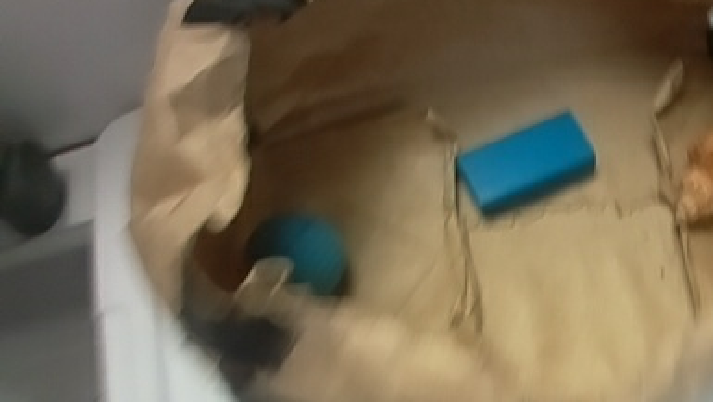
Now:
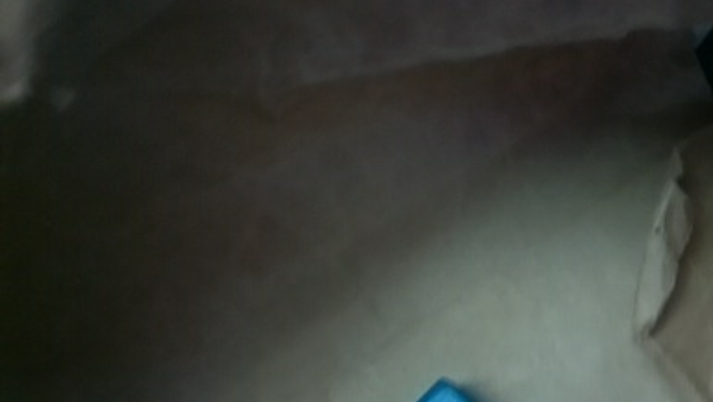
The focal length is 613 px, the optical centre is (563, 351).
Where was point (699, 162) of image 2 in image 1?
[693, 70]
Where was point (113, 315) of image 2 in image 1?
[447, 36]
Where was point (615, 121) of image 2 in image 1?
[666, 48]
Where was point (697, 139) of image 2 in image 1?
[696, 63]
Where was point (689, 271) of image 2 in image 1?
[676, 103]
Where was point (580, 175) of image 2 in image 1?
[645, 63]
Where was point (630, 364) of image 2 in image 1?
[640, 139]
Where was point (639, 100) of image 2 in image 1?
[679, 43]
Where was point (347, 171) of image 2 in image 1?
[557, 21]
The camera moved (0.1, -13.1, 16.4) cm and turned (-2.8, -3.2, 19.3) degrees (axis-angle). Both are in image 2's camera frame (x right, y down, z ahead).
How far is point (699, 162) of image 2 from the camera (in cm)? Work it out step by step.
Same point in image 1: (693, 70)
Lens distortion: small
Without the rotation = (693, 70) rotated by (2.8, 3.2, -19.3) degrees = (623, -4)
Disparity in y = -4 − 162 = -166 px
Pixels from centre = -4 − 351 = -355 px
Depth = (focal length × move down − pixels from centre × move ahead) / disparity = (613 × (-13.1) − (-355) × 16.4) / (-166) = (-8030.3 − (-5822)) / (-166) = -2208.3 / (-166) = 13.3 cm
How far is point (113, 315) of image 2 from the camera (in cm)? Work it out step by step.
Same point in image 1: (447, 36)
Lens distortion: too large to triangulate
Depth ≈ 11.5 cm
